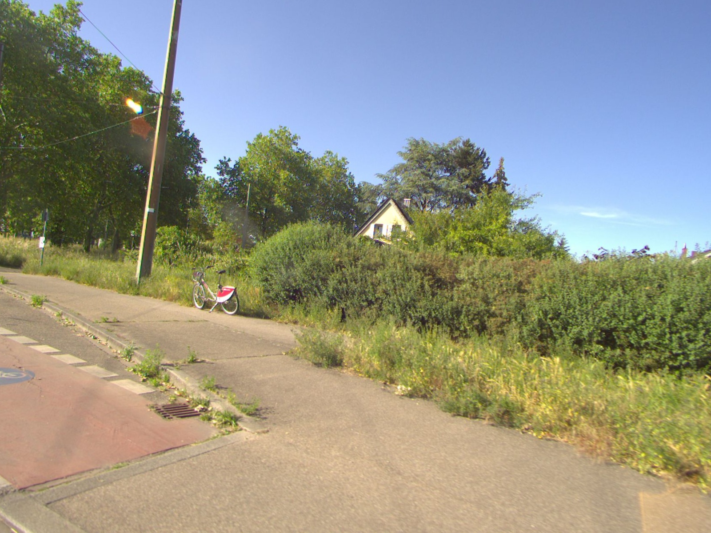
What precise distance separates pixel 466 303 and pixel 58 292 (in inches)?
413

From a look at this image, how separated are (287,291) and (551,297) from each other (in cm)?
616

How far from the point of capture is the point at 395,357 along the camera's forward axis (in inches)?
226

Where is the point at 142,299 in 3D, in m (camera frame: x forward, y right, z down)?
(12.03, -5.98, 0.90)

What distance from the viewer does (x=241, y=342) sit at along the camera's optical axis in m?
7.59

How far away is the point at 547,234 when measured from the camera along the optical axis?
15.9 m

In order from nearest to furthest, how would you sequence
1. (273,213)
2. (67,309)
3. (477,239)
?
(67,309) → (477,239) → (273,213)

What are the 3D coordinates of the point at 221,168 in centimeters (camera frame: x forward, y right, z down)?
(5130, -1580, -1106)

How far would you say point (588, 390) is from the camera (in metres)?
5.11

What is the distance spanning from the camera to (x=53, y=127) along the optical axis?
26583 millimetres

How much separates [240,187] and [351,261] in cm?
4433

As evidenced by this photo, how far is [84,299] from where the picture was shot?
10.9m

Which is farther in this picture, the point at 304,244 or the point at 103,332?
the point at 304,244

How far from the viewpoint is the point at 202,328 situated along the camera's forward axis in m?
8.54

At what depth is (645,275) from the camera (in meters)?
7.93

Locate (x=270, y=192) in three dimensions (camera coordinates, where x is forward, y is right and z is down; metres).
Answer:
(51.65, -10.06, -8.44)

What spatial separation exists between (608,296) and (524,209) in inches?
258

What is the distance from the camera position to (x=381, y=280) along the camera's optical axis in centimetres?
996

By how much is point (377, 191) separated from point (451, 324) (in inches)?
1552

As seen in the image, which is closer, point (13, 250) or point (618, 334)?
point (618, 334)

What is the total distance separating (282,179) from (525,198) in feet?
133

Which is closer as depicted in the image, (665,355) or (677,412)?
(677,412)

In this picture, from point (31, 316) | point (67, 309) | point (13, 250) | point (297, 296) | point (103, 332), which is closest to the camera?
point (103, 332)
